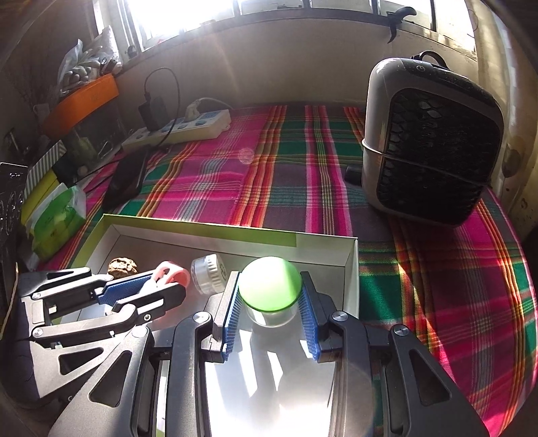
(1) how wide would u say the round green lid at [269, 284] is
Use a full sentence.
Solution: To grasp the round green lid at [269, 284], the gripper must open about 3.3 centimetres.
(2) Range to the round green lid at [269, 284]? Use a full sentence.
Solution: The round green lid at [269, 284] is at a depth of 10.3 centimetres.
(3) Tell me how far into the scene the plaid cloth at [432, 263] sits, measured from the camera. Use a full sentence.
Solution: Relative to the camera, the plaid cloth at [432, 263] sits at a depth of 12.8 centimetres.
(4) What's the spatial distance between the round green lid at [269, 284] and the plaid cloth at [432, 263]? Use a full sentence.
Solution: The estimated distance from the plaid cloth at [432, 263] to the round green lid at [269, 284] is 13.6 centimetres.
